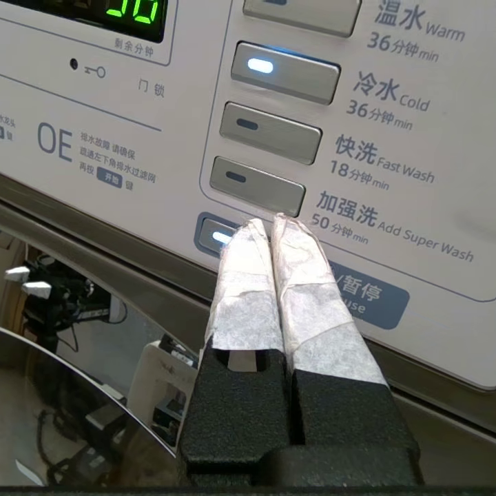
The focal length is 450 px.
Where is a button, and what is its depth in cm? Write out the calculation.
Location: (300, 76)
Edges: (233, 60), (335, 86)
Size in the image = √((335 − 233)² + (86 − 60)²) = 105 px
Physical size ≈ 2.9 cm
Depth = focal length × physical size ÷ size in the image = 450 × 2.9 ÷ 105 = 12.4 cm
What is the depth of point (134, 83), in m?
0.137
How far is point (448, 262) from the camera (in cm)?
11.6
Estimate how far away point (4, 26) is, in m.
0.152
